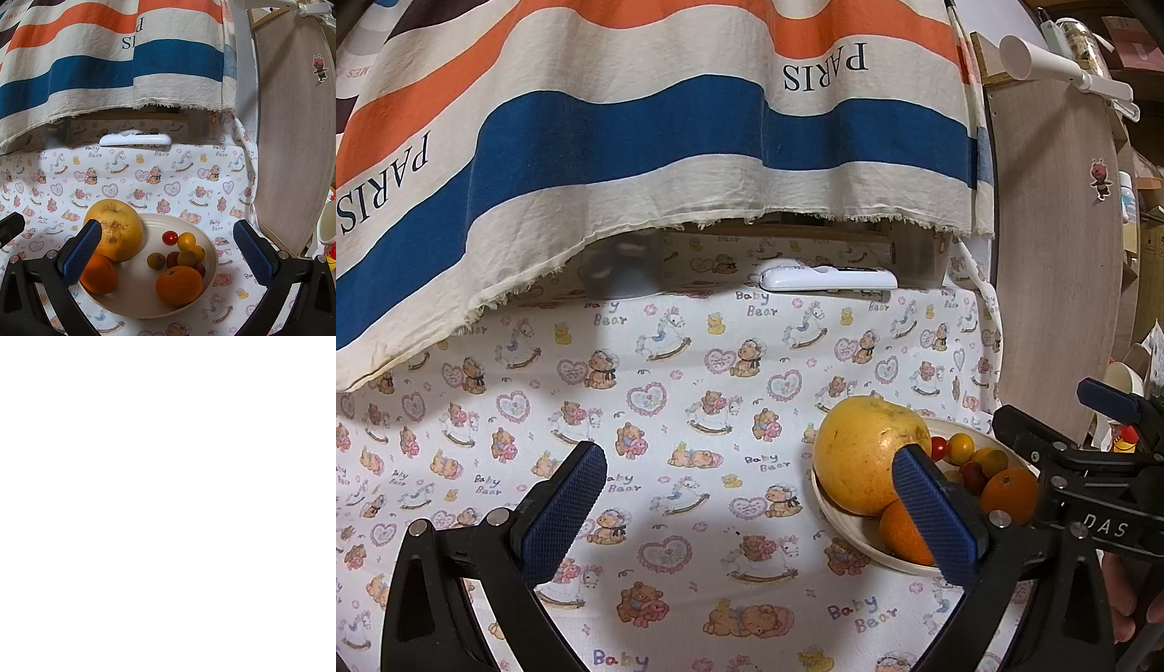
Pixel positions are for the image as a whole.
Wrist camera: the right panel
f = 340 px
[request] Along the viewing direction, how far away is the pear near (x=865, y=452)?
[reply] Roughly 7.6 in.
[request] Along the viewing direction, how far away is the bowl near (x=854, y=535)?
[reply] Roughly 7.1 in.
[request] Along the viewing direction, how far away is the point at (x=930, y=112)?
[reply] Roughly 9.1 in.
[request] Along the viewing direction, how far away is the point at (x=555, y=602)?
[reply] Roughly 5.0 in.
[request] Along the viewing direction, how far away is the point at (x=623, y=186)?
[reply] Roughly 8.7 in.
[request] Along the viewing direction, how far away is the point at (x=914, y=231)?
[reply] Roughly 14.5 in.
